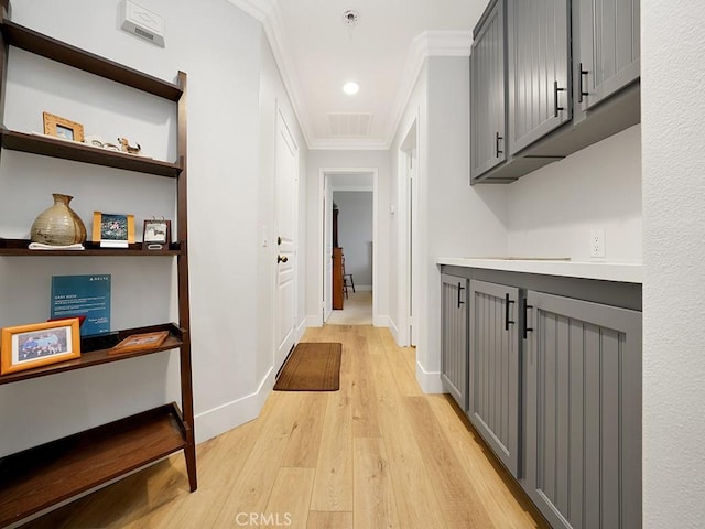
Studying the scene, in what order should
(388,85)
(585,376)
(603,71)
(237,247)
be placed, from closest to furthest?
(585,376) → (603,71) → (237,247) → (388,85)

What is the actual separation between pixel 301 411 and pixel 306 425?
166 millimetres

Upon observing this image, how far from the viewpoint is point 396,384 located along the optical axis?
2.25m

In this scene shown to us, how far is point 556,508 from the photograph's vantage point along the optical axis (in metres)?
0.92

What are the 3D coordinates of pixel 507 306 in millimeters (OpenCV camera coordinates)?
(624, 171, 1213)

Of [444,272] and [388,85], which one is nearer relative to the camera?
[444,272]

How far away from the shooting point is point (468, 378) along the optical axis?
1605 mm

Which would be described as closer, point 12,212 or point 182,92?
point 12,212

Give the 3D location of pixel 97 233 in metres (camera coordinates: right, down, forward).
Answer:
(-0.99, -0.12, 1.16)

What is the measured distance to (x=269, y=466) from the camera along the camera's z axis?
136 centimetres

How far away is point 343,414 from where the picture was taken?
1.82m

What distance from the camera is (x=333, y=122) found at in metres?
3.46

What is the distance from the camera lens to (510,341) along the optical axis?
1.18 metres

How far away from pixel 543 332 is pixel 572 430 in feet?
0.93

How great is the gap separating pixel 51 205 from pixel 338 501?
1567 millimetres

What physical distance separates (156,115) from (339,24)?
1386 millimetres

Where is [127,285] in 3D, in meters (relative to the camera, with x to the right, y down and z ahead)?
(-0.99, 0.09, 1.32)

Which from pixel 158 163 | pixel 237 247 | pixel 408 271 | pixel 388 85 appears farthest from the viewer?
pixel 408 271

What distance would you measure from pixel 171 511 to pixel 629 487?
56.4 inches

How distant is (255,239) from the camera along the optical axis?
5.81ft

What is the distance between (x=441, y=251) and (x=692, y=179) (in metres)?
1.61

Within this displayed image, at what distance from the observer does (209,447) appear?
1.50 meters

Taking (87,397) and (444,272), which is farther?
(444,272)
